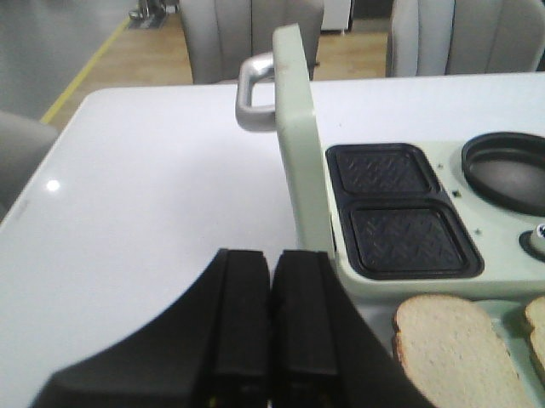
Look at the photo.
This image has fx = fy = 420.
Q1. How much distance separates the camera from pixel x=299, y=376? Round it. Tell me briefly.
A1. Maybe 7 centimeters.

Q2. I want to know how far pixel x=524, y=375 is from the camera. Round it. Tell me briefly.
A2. About 40 centimeters from the camera.

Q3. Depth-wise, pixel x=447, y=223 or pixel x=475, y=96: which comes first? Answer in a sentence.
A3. That's pixel x=447, y=223.

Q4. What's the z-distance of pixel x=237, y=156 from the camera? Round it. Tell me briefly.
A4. Maybe 70 centimeters.

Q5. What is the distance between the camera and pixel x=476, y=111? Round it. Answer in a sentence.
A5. Its depth is about 80 centimeters.

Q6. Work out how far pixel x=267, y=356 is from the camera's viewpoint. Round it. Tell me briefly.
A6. Looks like 8 centimeters.

